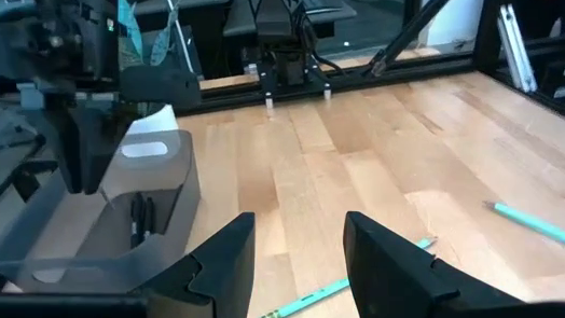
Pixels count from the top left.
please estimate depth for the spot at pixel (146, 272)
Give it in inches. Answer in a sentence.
Along the camera's viewing axis, the spot at pixel (146, 272) is 10.6 inches out.
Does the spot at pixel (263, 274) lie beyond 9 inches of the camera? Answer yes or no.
yes
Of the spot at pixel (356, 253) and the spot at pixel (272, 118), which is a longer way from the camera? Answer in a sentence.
Depth comparison of the spot at pixel (356, 253) and the spot at pixel (272, 118): the farther is the spot at pixel (272, 118).
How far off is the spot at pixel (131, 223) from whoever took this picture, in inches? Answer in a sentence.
In camera coordinates, the spot at pixel (131, 223) has a depth of 15.4 inches.
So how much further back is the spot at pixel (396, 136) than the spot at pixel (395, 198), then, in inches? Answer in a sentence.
The spot at pixel (396, 136) is more remote from the camera than the spot at pixel (395, 198) by 4.4 inches.
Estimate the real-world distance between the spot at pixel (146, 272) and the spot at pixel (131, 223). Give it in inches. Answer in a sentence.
distance from the spot at pixel (146, 272) to the spot at pixel (131, 223) is roughly 5.5 inches
